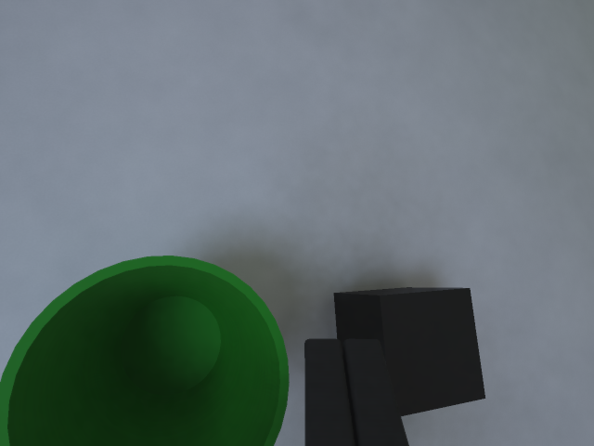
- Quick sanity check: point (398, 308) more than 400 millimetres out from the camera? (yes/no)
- no
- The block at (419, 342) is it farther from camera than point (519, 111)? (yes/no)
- no
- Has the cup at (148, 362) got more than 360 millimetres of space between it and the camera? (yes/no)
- no
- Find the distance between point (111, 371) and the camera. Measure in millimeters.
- 150 millimetres
